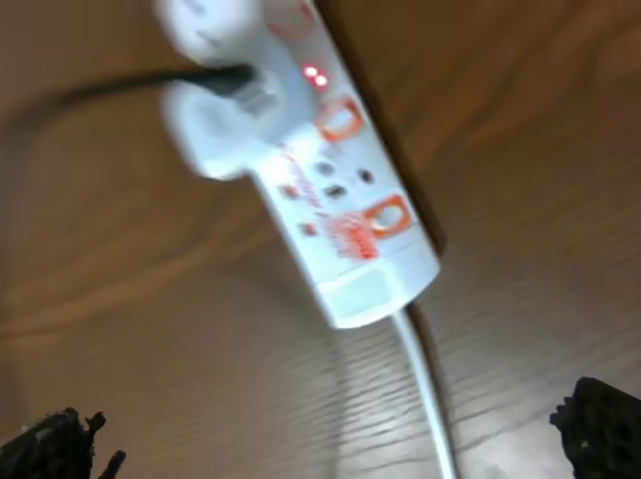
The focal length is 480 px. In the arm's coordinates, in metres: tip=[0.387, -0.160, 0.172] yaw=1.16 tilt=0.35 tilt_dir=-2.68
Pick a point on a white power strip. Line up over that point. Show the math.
White power strip: pixel (289, 132)
Spot straight below the gripper: (395, 266)
Offset right in the image ~ -0.048 m
Offset up in the image ~ 0.067 m
Image right, in the arm's axes = (cos(yaw), sin(yaw)) = (cos(1.16), sin(1.16)) = (0.399, 0.917)
Image up, in the arm's axes = (-sin(yaw), cos(yaw)) = (-0.917, 0.399)
Move = offset right * image right + offset up * image up = -0.048 * (0.399, 0.917) + 0.067 * (-0.917, 0.399) = (-0.081, -0.017) m
Goal = tip + move = (0.387, -0.160) + (-0.081, -0.017) = (0.306, -0.177) m
Distance to move = sqrt((-0.081)**2 + (-0.017)**2) = 0.083 m
Lined up before the move (within 0.02 m)? 0.083 >= 0.02, so no
